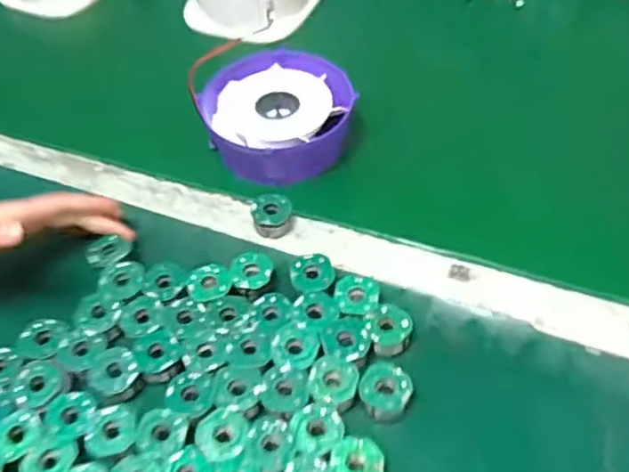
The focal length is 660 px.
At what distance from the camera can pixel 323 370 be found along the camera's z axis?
42.2cm

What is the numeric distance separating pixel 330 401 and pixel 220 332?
0.293 ft

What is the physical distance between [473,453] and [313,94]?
32.2 centimetres

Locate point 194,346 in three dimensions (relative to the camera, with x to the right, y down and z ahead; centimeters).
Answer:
(-8.0, 7.4, 43.8)

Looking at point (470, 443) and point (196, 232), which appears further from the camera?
point (196, 232)

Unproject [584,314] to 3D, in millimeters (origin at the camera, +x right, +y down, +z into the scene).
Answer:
(185, 54, 464)

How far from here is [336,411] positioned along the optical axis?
0.404 metres

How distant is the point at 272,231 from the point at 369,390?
15.8 cm

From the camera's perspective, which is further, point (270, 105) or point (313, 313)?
point (270, 105)

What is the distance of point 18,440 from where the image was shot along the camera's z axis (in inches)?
15.76

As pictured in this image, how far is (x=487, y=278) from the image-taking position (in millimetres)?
487

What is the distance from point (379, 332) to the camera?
1.442 feet

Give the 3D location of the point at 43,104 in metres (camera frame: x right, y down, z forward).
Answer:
(-0.486, -0.235, 1.155)

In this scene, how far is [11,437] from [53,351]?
0.203 feet

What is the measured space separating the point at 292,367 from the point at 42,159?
32.7 cm

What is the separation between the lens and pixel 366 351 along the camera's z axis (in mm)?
434

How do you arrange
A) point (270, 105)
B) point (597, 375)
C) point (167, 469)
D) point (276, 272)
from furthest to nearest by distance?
point (270, 105) → point (276, 272) → point (597, 375) → point (167, 469)

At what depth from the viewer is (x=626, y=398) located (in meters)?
0.419

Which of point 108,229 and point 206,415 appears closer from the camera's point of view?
point 206,415

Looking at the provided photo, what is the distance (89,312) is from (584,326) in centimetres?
34.3

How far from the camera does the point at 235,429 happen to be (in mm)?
399

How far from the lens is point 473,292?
47.8cm

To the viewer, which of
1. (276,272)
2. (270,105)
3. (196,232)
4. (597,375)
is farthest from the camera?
(270,105)
